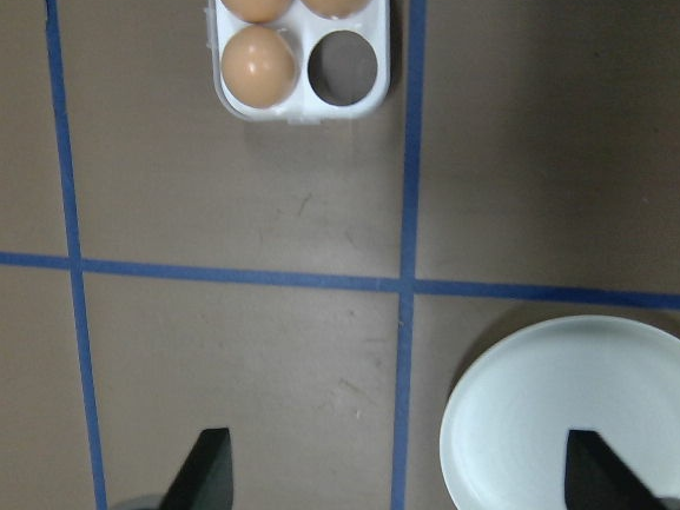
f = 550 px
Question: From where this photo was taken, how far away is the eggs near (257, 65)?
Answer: approximately 29.2 centimetres

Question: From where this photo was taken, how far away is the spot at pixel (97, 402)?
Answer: approximately 42.4 centimetres

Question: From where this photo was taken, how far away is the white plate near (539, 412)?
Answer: approximately 36.1 centimetres

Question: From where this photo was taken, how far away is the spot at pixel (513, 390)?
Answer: approximately 36.1 centimetres

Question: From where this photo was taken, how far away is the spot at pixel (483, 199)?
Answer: approximately 34.2 centimetres

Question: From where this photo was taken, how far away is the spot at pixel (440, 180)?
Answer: approximately 34.4 centimetres

